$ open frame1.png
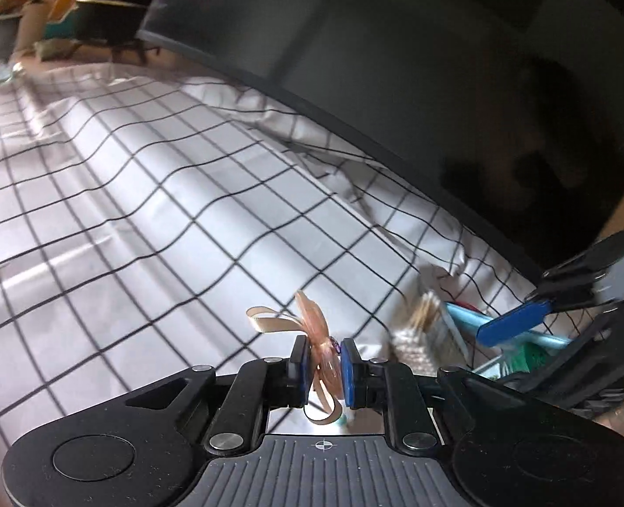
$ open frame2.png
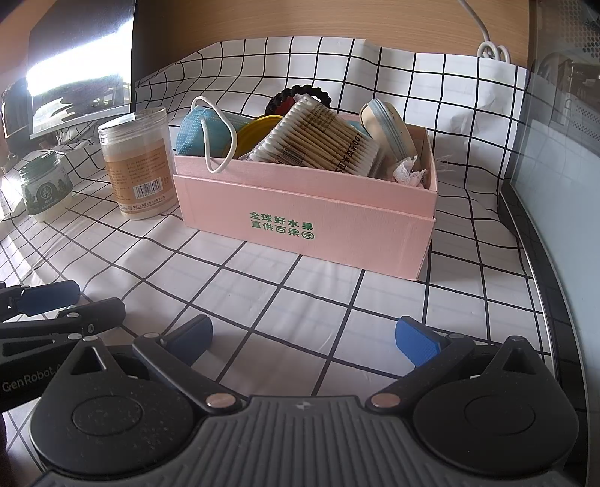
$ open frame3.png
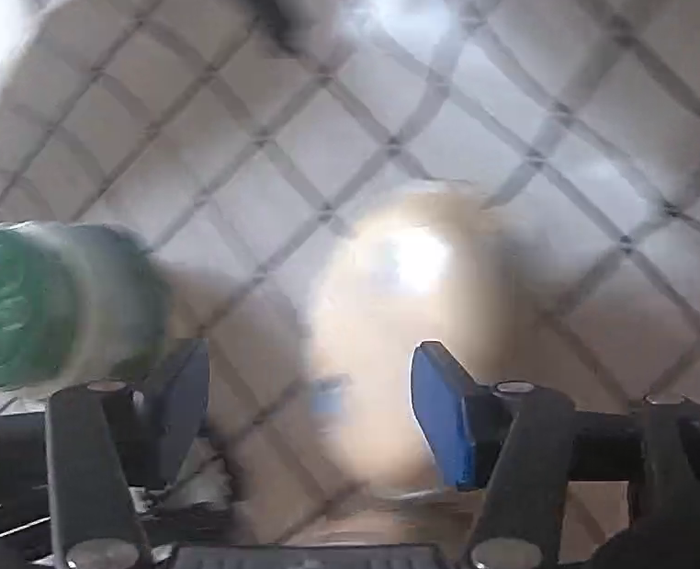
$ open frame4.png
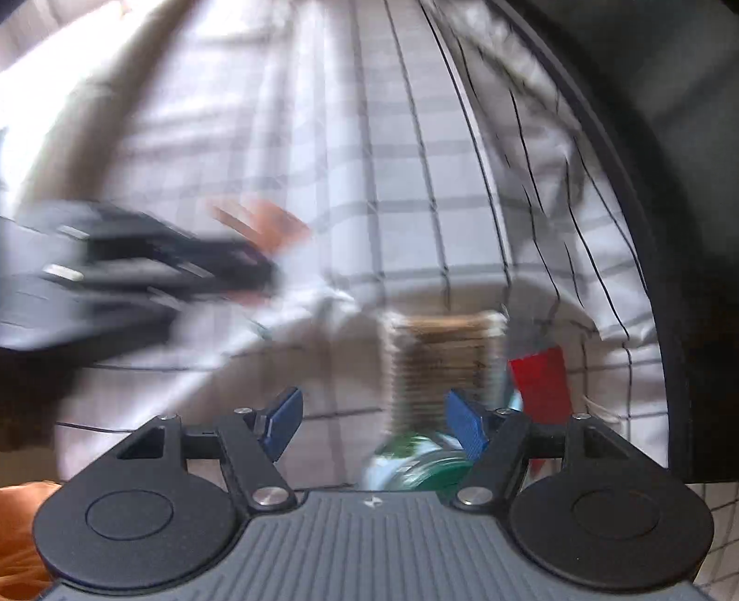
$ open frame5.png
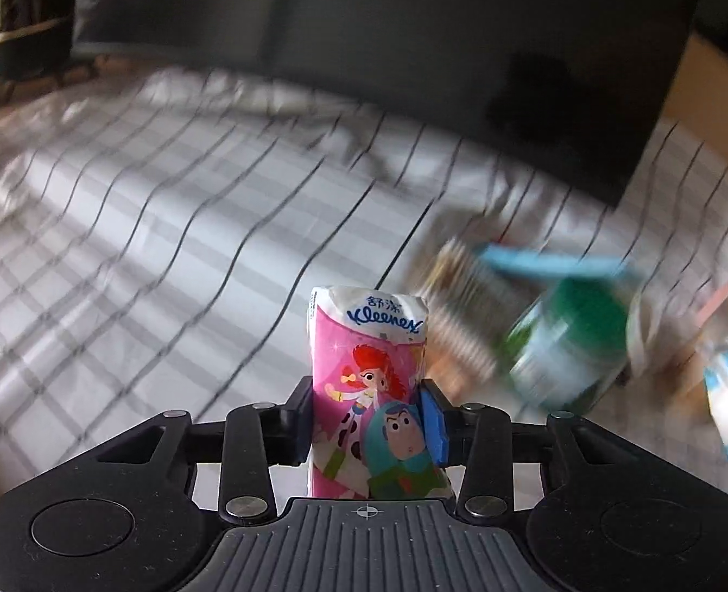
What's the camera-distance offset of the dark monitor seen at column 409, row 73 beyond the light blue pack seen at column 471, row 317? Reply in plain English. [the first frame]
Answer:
Taking the light blue pack seen at column 471, row 317 as the reference, the dark monitor seen at column 409, row 73 is farther away by 0.047 m.
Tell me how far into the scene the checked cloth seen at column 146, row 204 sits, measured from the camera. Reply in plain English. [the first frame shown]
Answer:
Looking through the camera, the checked cloth seen at column 146, row 204 is about 0.238 m away.
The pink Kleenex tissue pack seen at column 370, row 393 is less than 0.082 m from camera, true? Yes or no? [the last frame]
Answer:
No.
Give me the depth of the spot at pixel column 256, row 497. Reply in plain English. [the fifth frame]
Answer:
From where the picture was taken, the spot at pixel column 256, row 497 is about 0.064 m away.
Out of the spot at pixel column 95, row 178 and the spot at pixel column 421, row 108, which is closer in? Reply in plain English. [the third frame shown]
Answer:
Between the spot at pixel column 95, row 178 and the spot at pixel column 421, row 108, the lens is nearest to the spot at pixel column 421, row 108.
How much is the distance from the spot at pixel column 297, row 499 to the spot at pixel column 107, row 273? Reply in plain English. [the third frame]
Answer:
The distance of the spot at pixel column 297, row 499 from the spot at pixel column 107, row 273 is about 0.122 m.
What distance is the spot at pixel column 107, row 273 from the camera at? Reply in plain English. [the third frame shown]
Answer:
In camera coordinates, the spot at pixel column 107, row 273 has a depth of 0.255 m.
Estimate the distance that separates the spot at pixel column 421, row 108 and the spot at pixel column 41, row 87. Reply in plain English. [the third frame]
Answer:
The vector from the spot at pixel column 421, row 108 to the spot at pixel column 41, row 87 has a length of 0.186 m.
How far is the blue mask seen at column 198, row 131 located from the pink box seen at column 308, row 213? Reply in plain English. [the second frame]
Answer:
The straight-line distance between the blue mask seen at column 198, row 131 and the pink box seen at column 308, row 213 is 0.111 m.
